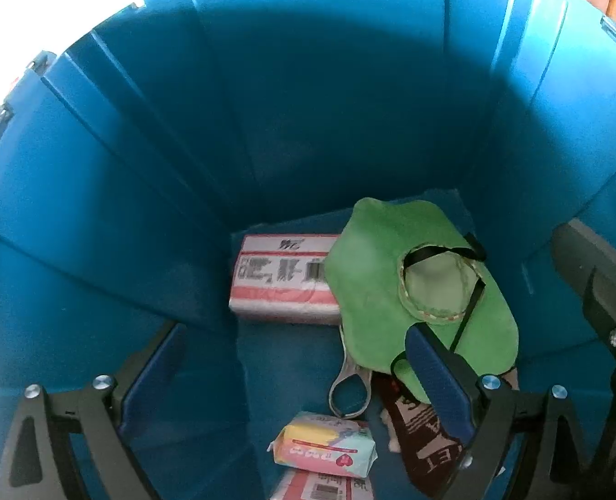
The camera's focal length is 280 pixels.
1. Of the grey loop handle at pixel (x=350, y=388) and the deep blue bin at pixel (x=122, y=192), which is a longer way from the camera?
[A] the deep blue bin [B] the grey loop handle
B
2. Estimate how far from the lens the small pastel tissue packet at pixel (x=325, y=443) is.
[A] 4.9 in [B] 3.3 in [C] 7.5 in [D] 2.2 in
C
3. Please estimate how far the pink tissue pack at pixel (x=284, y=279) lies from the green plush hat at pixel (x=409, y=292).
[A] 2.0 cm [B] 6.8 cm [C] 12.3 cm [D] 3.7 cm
C
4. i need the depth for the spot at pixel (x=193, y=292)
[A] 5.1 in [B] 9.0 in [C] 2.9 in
B
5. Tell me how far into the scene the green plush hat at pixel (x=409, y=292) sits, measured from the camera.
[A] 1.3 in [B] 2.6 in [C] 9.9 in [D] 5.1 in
C
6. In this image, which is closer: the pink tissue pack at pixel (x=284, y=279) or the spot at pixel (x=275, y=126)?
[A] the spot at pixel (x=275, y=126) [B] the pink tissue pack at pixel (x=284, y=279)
A
